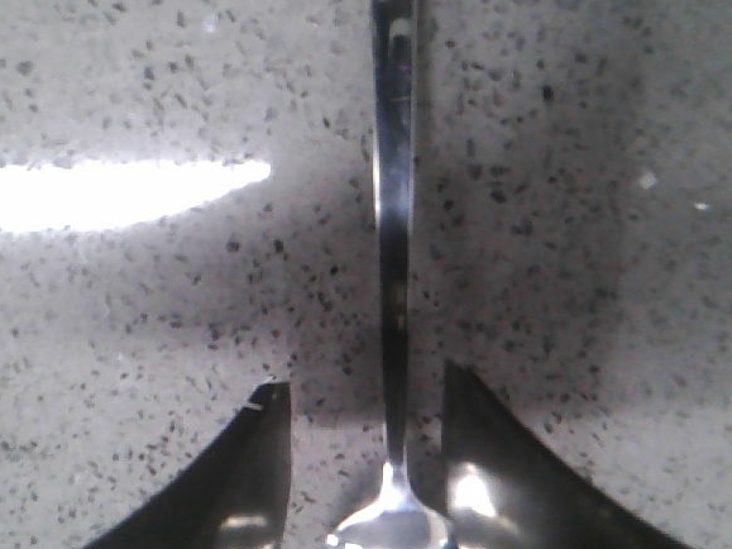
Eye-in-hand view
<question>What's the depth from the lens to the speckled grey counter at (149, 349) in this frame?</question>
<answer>13.2 cm</answer>
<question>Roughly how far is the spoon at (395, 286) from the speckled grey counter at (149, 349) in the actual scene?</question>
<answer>5.3 cm</answer>
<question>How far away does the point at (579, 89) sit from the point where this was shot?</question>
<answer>11.8 cm</answer>
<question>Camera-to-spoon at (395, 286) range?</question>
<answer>12.9 cm</answer>
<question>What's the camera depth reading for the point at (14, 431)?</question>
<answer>13.7 cm</answer>
